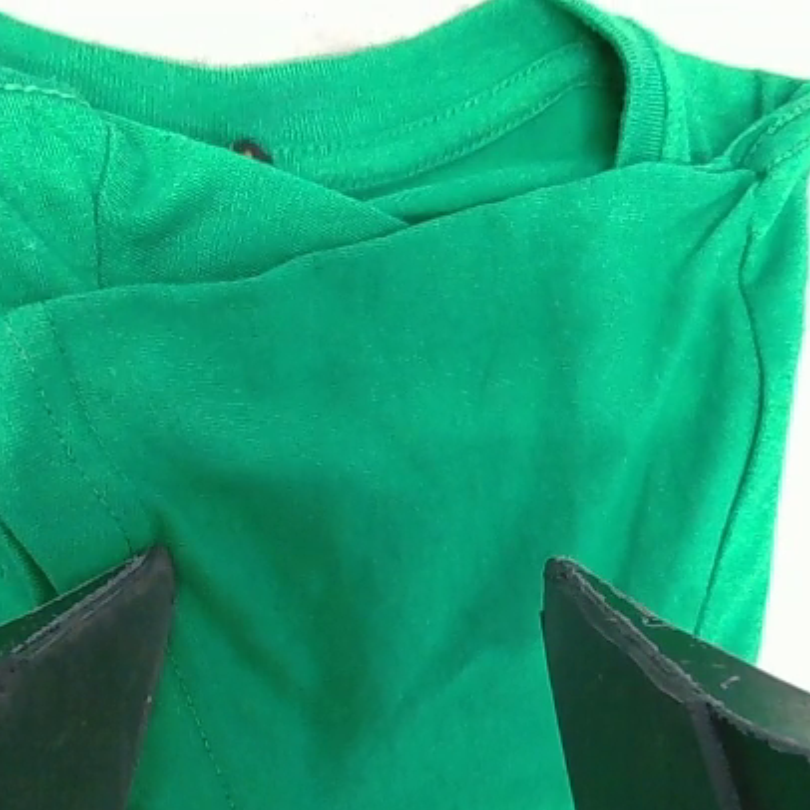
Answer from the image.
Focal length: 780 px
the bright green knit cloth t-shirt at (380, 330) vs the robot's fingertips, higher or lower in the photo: Higher
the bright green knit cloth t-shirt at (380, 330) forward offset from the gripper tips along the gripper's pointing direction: 1.6 in
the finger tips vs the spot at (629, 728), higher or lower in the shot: Higher
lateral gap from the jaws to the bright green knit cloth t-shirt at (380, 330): Right 0.2 in
